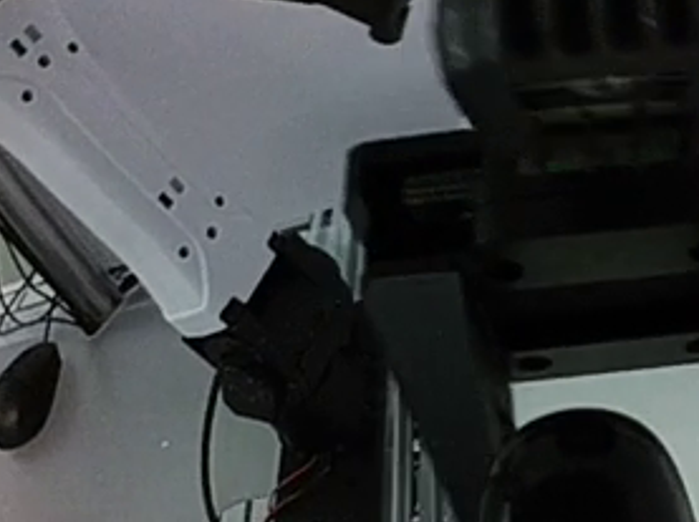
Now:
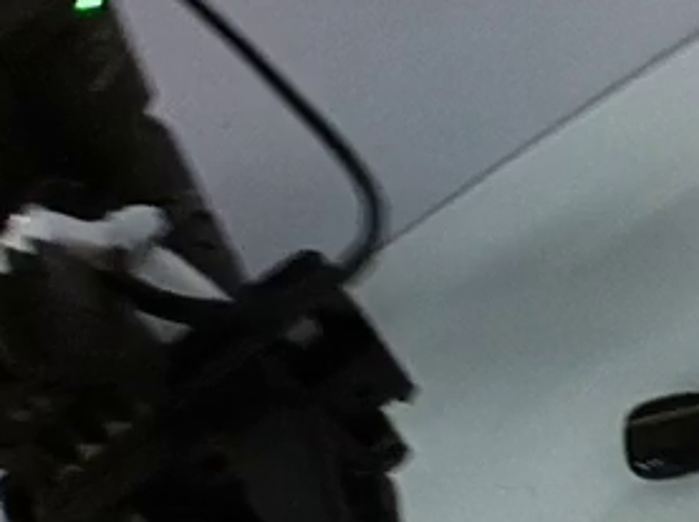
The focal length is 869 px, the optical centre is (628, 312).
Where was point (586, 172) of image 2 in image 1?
out of view
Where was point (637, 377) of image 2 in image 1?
out of view
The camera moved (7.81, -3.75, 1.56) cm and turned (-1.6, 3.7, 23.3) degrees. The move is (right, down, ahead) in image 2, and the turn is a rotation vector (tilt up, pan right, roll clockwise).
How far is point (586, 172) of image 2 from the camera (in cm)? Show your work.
Same point in image 1: out of view, so can't triangulate
Depth by eye ~ 60.7 cm
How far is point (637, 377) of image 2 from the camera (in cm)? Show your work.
Same point in image 1: out of view, so can't triangulate
Depth by eye ~ 50.6 cm
